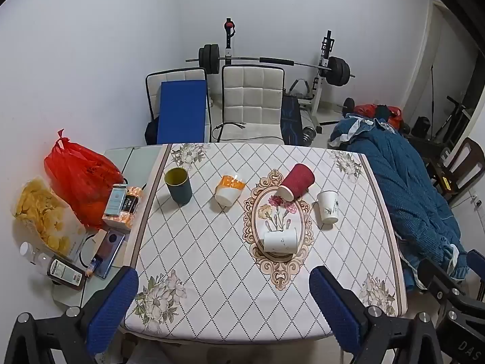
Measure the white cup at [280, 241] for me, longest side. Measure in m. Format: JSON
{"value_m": 0.092}
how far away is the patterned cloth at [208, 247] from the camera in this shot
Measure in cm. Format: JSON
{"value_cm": 56.5}
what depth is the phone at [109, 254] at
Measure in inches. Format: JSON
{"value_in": 21.6}
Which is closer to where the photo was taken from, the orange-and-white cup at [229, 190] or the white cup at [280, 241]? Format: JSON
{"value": "white cup"}
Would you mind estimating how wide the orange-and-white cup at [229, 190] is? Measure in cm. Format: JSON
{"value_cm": 7.2}
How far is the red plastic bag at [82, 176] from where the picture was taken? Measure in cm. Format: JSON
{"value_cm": 52.8}
